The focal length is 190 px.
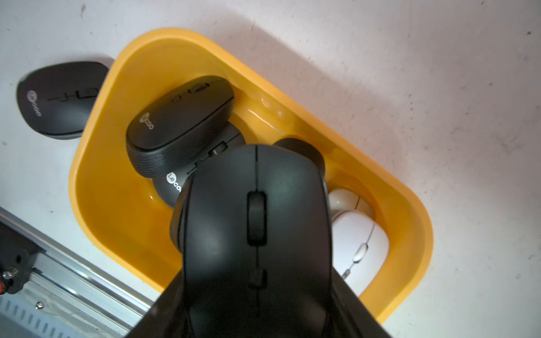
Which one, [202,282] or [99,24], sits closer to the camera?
[202,282]

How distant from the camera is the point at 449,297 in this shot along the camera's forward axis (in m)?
0.203

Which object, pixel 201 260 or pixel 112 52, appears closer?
pixel 201 260

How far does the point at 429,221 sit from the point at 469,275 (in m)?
0.143

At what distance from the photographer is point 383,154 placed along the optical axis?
18.3 centimetres

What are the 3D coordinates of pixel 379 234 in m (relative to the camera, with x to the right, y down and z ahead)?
(0.095, 0.050, 0.154)

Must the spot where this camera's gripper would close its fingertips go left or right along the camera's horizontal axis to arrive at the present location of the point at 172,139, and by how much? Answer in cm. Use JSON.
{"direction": "left", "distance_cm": 6.4}

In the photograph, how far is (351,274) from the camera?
155mm

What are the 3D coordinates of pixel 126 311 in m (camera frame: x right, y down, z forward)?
(-0.168, 0.165, 0.234)

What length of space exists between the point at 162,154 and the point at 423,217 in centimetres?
18.5

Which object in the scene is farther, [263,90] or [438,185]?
[438,185]

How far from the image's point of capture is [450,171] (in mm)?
181

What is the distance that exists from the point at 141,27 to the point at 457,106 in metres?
0.299

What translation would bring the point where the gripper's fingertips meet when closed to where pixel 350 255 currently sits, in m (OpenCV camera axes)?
(0.070, 0.014, 0.057)

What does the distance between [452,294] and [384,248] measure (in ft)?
0.429

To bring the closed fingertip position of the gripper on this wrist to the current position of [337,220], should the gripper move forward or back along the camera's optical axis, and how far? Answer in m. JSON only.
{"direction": "forward", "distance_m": 0.063}

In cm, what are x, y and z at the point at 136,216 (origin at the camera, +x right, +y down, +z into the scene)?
(-11.7, 4.2, 17.6)

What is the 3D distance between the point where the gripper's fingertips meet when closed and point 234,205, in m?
0.044

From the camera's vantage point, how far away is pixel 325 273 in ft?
0.231

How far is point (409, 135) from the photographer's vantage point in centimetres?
17.8

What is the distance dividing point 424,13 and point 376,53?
4.6 centimetres

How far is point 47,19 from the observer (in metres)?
0.182

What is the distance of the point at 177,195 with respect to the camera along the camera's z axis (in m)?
0.166

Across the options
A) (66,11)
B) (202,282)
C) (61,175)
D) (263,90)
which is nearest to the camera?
(202,282)

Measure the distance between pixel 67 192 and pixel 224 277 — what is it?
0.252 m

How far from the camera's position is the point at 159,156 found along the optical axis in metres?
0.134

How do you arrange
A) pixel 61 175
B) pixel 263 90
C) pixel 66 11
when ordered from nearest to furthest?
1. pixel 263 90
2. pixel 66 11
3. pixel 61 175
